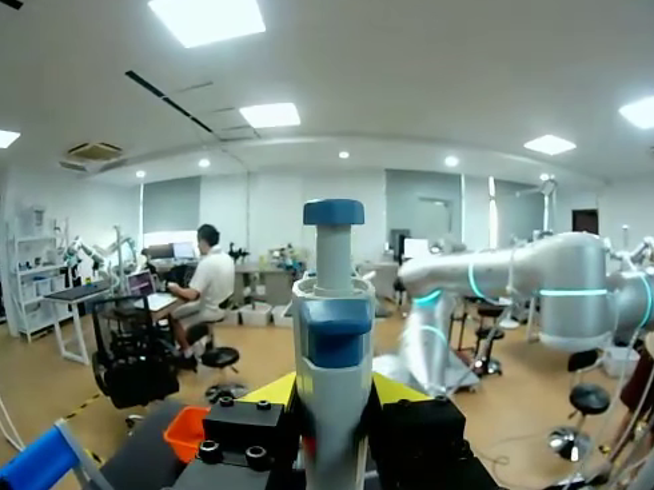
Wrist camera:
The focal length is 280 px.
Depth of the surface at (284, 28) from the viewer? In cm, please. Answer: 144.7 centimeters
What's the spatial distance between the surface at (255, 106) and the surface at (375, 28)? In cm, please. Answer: 161.7 centimeters
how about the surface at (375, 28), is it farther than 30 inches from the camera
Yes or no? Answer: Yes
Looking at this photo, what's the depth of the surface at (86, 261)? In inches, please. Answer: 142.5 inches
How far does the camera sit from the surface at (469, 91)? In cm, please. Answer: 213.9 centimeters
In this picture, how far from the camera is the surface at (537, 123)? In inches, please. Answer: 94.9 inches
